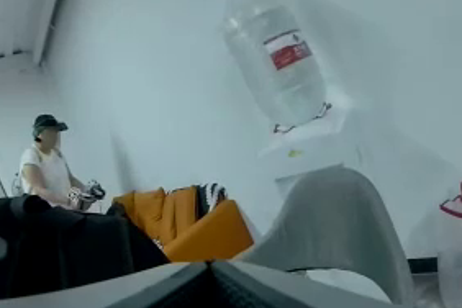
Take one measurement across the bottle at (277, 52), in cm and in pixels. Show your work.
True span ≈ 23.0 cm
Opposite edges: (240, 65), (307, 43)
Span in the image = √((307 − 240)² + (65 − 43)²) = 71 px
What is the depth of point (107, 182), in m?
2.54
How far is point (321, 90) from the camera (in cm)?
77.0
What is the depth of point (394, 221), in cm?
86.9
